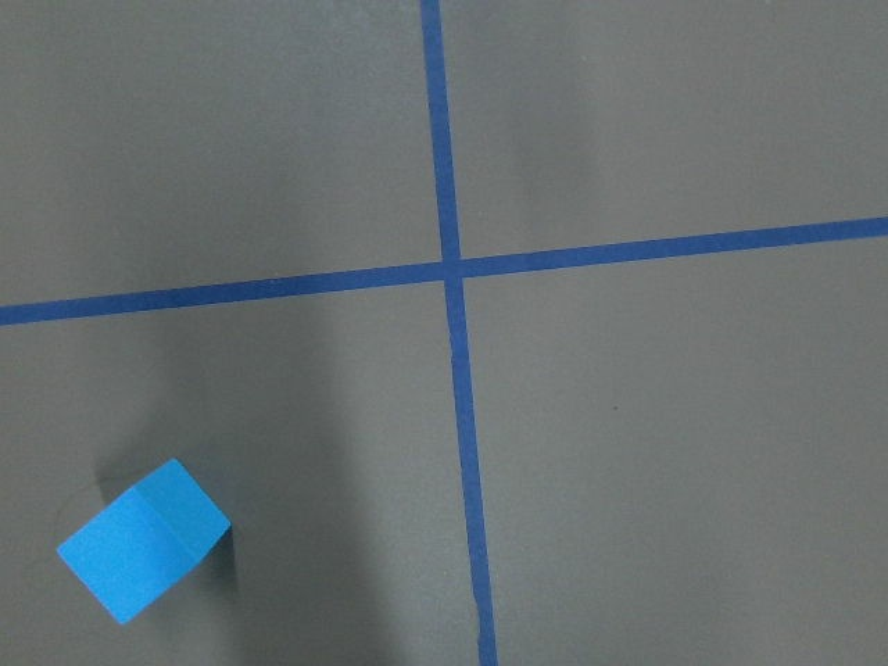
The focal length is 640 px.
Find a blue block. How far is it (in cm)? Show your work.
Location: (143, 541)
Edges: (113, 501), (179, 580)
Size in pixels = √((179 − 113)² + (580 − 501)²) = 103 px
Real size ≈ 4.8 cm
Depth = focal length × real size ÷ size in pixels = 640 × 4.8 ÷ 103 = 29.8 cm
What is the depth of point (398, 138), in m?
0.338
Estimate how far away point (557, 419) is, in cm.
35.0
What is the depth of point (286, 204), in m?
0.339
